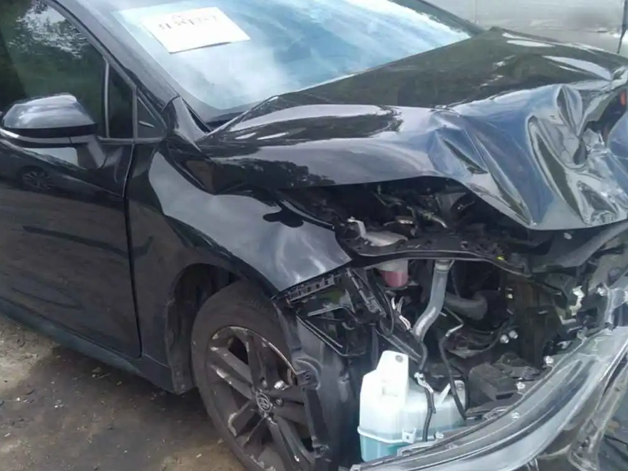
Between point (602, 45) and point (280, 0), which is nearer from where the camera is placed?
point (280, 0)

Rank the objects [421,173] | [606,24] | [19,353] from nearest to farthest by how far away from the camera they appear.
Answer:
[421,173], [19,353], [606,24]

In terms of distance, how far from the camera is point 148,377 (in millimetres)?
3467

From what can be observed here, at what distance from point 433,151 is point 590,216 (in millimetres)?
470

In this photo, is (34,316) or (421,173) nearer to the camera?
(421,173)

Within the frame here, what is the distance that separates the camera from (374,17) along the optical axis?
3.93 m

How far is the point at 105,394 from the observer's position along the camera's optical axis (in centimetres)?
405

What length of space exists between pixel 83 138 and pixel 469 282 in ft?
4.86

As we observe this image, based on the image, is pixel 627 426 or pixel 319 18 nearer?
pixel 627 426

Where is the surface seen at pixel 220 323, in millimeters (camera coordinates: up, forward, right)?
(-297, 3070, -318)

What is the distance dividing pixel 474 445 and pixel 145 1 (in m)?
2.14

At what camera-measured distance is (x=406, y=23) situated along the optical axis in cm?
399

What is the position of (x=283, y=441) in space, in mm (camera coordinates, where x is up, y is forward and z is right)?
(-697, 3074, -103)

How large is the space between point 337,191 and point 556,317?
739 mm

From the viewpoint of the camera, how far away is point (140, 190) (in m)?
3.16

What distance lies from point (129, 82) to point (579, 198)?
160 centimetres

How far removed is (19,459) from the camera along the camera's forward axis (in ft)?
12.0

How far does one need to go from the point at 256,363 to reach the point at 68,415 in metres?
1.28

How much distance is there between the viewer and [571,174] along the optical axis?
8.72ft

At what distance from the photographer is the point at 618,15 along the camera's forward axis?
7062mm

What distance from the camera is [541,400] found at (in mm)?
2444

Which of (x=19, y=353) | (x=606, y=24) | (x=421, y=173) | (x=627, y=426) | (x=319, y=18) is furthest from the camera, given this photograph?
(x=606, y=24)

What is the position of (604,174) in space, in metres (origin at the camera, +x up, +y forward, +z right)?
(0.18, 2.76, 0.87)
